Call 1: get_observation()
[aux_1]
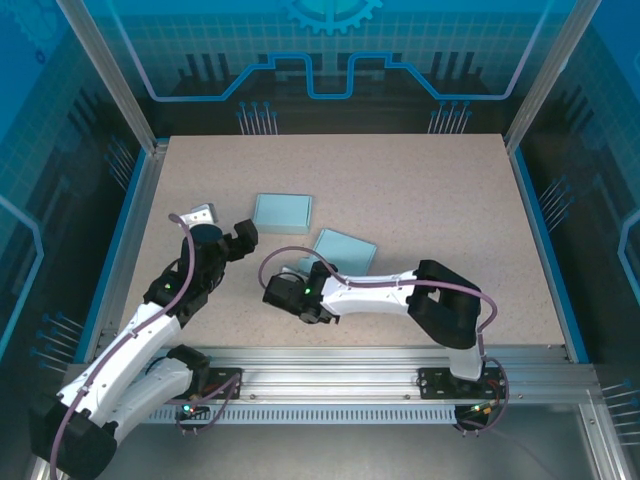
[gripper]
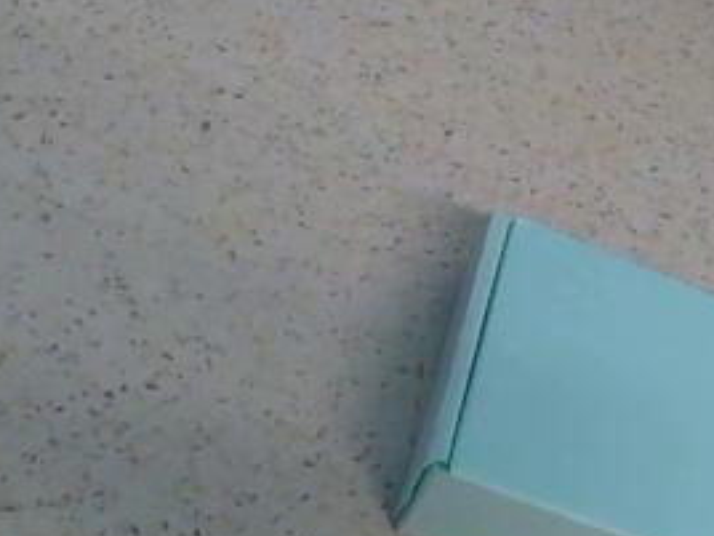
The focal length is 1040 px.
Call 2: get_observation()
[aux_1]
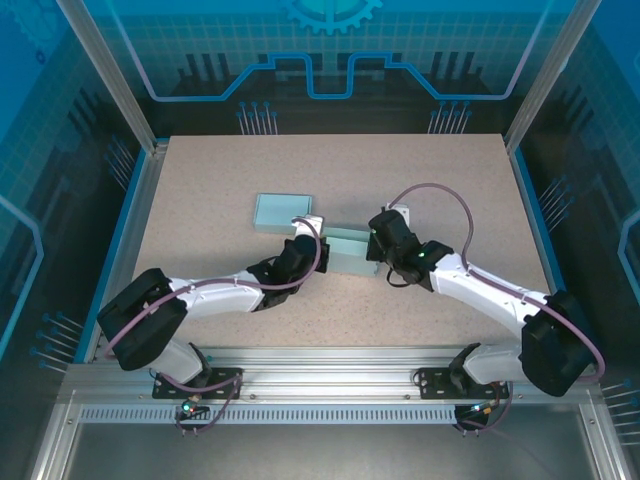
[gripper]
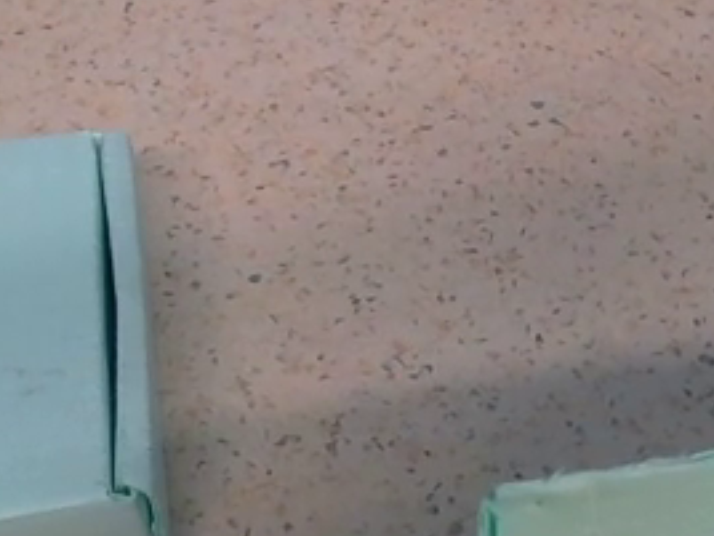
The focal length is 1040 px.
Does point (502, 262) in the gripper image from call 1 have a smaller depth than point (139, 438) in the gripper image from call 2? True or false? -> False
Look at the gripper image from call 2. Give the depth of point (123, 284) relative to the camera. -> Approx. 227 mm
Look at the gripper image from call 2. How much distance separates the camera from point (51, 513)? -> Approx. 193 mm
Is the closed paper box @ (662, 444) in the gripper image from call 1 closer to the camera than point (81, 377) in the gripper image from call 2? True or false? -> False
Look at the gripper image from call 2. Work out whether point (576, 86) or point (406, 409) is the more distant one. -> Point (576, 86)
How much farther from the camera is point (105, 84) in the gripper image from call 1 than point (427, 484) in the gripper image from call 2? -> 151 mm
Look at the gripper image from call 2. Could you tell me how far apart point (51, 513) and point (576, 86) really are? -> Approx. 217 mm
